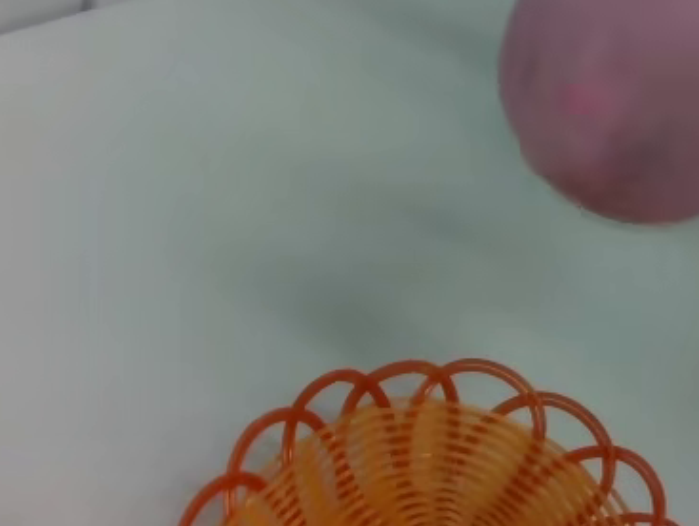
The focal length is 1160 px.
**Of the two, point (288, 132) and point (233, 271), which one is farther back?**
point (288, 132)

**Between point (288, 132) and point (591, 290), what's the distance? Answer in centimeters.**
around 16.3 centimetres

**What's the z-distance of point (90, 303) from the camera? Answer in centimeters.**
around 41.3 centimetres

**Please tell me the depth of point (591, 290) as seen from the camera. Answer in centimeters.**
around 49.6 centimetres

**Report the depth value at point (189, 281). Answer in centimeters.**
around 43.7 centimetres

